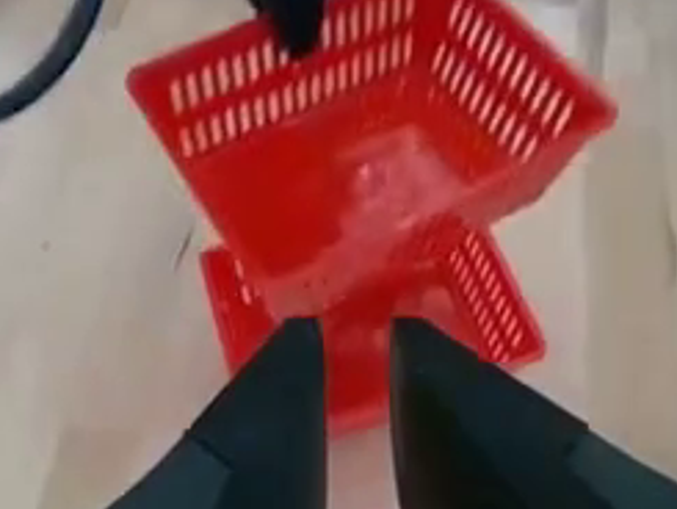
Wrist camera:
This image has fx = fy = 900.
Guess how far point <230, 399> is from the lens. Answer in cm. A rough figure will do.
8 cm
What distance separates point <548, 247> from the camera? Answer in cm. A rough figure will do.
54 cm
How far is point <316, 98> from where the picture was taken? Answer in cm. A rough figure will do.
37 cm
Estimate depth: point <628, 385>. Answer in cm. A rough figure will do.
49 cm
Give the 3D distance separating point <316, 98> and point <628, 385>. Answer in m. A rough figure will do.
0.24 m
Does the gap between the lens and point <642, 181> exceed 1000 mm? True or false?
false
